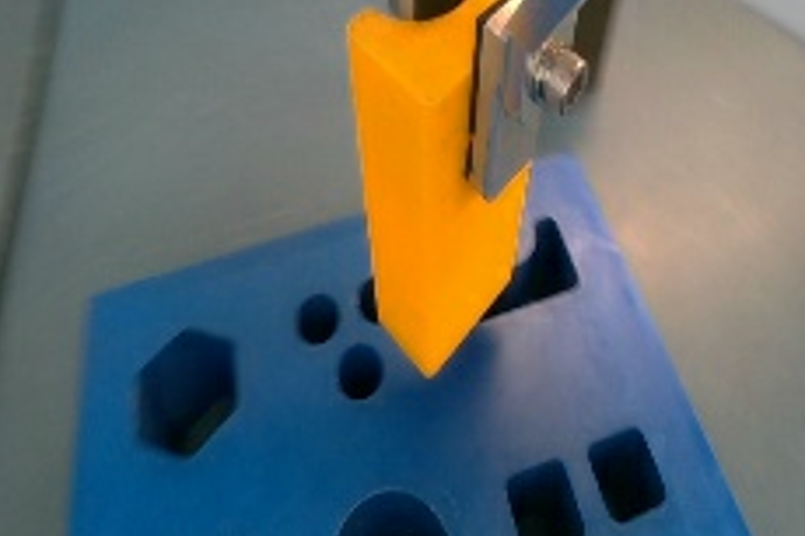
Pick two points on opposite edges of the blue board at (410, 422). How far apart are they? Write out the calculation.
Physical size ~ 23.7 cm
Endpoints: (82, 422), (698, 422)
Size in the image = 698 - 82 = 616 px
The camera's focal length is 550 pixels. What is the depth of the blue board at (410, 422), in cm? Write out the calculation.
Distance from the camera = focal length * physical size / size in the image = 550 * 23.7 / 616 = 21.2 cm
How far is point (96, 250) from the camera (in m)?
0.309
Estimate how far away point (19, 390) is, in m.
0.270
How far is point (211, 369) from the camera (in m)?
0.251
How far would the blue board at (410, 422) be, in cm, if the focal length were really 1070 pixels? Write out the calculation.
Distance from the camera = focal length * physical size / size in the image = 1070 * 23.7 / 616 = 41.2 cm
